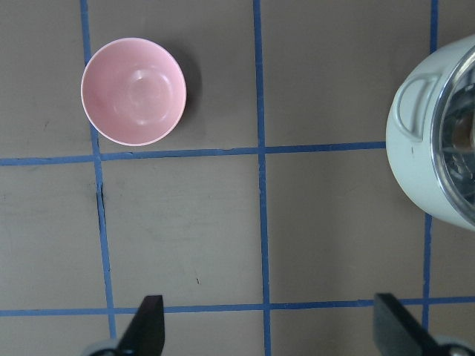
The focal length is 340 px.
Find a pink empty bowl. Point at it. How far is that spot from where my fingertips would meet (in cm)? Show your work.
Where the fingertips would meet: at (266, 302), depth: about 16.0 cm
Pink empty bowl: at (133, 91), depth: about 48.1 cm
Ahead = object depth - fingertip depth = 48.1 - 16.0 = 32.1 cm
Right of the fingertips: about -16.2 cm
Down from the fingertips: about -17.9 cm
Total distance = sqrt(ahead^2 + right^2 + down^2) = sqrt(32.1^2 + (-16.2)^2 + (-17.9)^2) = 40.2 cm
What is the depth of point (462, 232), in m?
0.500
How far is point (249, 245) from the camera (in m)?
0.512
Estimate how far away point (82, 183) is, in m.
0.508
